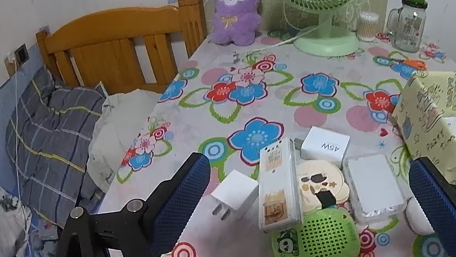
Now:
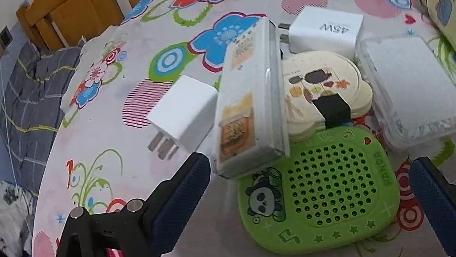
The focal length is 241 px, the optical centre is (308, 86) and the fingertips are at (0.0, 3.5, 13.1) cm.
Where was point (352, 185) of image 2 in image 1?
[334, 239]
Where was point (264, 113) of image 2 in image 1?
[292, 202]
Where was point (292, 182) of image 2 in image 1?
[302, 236]
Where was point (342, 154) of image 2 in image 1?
[330, 223]
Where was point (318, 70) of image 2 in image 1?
[318, 174]
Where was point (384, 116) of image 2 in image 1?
[355, 204]
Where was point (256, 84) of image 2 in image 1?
[286, 185]
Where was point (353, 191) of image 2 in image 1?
[335, 242]
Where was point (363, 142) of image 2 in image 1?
[342, 217]
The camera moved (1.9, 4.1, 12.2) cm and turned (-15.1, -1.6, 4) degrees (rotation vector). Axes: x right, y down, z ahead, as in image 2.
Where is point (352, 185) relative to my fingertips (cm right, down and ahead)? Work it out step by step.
Match in image 1: (334, 239)
Lens distortion: too large to triangulate
Estimated depth ≈ 12.4 cm
Right of the camera ≈ 2.4 cm
Down from the camera ≈ 5.5 cm
From the fingertips = (right, down, depth) - fingertips = (2.4, 5.5, 12.4) - (0.0, 3.5, 13.1) = (2.4, 2.0, -0.7) cm
Between the fingers? maybe
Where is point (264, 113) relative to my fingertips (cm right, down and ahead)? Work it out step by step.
Match in image 1: (292, 202)
Lens distortion: significant, but it mostly cancels in the depth
Without the rotation = (292, 202) rotated by (15.1, 1.6, -4) degrees = (305, 132)
Disparity in x = 305 - 264 = 41 px
Pixels from centre = 305 - 308 = -3 px
Depth = (focal length * move right - pixels from centre * move ahead) / disparity = (241 * 1.9 - (-3) * 12.2) / 41 = (457.9 - (-36.6)) / 41 = 494.5 / 41 = 12.1 cm
Right of the camera = (x - centre x) * depth / focal length = (264 - 308) * 12.1 / 241 = -2.2 cm
Down from the camera = (y - centre y) * depth / focal length = (113 - 86) * 12.1 / 241 = 1.4 cm
From the fingertips = (right, down, depth) - fingertips = (-2.2, 1.4, 12.1) - (0.0, 3.5, 13.1) = (-2.2, -2.1, -1.0) cm
Between the fingers? no
